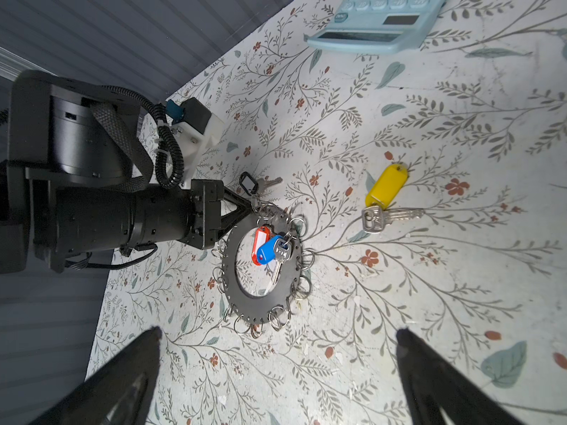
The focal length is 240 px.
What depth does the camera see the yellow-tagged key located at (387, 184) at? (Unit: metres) 0.230 metres
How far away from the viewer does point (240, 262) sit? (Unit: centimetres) 33.8 centimetres
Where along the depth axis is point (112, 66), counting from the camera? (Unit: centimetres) 57.7 centimetres
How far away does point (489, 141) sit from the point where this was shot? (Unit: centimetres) 19.2 centimetres
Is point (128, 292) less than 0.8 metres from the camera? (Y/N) Y
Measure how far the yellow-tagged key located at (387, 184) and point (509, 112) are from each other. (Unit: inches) 3.9 inches
